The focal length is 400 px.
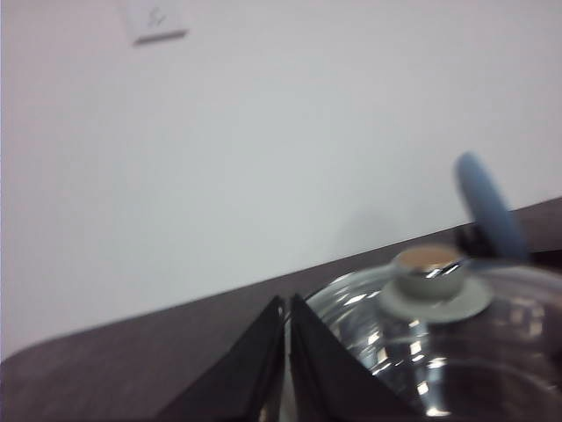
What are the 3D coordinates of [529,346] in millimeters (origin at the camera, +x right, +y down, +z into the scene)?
(198, 114, 335)

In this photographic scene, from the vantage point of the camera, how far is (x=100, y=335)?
0.71 metres

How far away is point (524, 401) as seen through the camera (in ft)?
1.07

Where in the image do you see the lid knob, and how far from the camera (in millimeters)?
(429, 267), 261 millimeters

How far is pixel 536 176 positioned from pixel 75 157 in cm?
94.2

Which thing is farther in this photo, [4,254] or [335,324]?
[4,254]

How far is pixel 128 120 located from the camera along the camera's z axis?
69.6 centimetres

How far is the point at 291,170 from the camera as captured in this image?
0.77 meters

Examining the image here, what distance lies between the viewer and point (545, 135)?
0.89 meters

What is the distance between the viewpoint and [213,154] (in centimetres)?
73.7

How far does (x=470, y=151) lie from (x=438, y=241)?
0.667 ft

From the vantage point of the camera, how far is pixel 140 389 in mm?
540

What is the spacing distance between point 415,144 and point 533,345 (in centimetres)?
55.1

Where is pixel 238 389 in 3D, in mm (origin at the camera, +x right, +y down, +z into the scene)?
(-10, 34, 76)

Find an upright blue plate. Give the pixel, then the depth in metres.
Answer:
[487,207], 0.496 metres

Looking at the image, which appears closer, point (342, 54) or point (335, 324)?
point (335, 324)

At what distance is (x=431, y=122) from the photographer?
820 millimetres

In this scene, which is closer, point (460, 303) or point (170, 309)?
point (460, 303)

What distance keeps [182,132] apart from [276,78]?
19.9 centimetres
